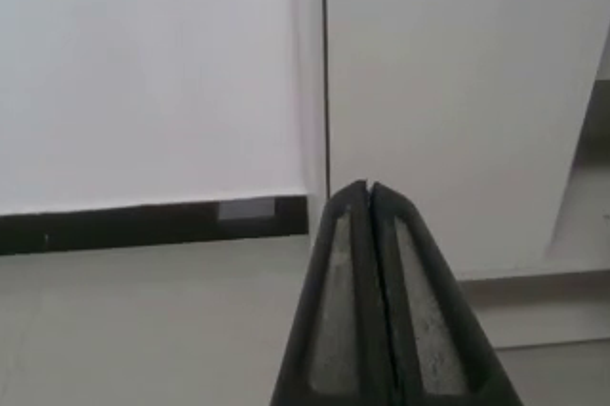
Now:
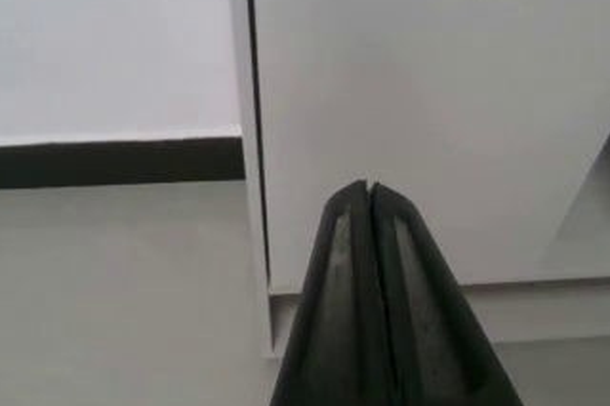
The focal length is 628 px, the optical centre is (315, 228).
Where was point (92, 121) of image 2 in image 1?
[177, 185]
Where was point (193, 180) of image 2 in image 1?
[255, 233]
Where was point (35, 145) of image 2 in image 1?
[130, 207]
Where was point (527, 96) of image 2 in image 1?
[520, 107]
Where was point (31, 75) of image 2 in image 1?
[134, 148]
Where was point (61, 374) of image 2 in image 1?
[158, 384]
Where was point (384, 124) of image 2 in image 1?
[421, 133]
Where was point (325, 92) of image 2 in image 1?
[380, 108]
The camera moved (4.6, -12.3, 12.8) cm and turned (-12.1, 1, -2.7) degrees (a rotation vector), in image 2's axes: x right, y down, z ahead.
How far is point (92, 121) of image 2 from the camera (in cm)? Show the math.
In image 1: (177, 185)
Lens distortion: small
Corrected for the turn = (177, 185) rotated by (12.1, -1, 2.7) degrees = (165, 40)
Parallax in y = 40 - 121 = -81 px
Pixels from centre = 40 - 228 = -188 px
Depth = (focal length × move down - pixels from centre × move ahead) / parallax = (628 × (-12.3) - (-188) × 12.8) / (-81) = (-7724.4 - (-2406.4)) / (-81) = -5318 / (-81) = 65.7 cm
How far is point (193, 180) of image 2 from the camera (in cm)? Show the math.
In image 1: (255, 233)
Lens distortion: small
Corrected for the turn = (255, 233) rotated by (12.1, -1, 2.7) degrees = (245, 95)
Parallax in y = 95 - 180 = -85 px
Pixels from centre = 95 - 228 = -133 px
Depth = (focal length × move down - pixels from centre × move ahead) / parallax = (628 × (-12.3) - (-133) × 12.8) / (-85) = (-7724.4 - (-1702.4)) / (-85) = -6022 / (-85) = 70.8 cm
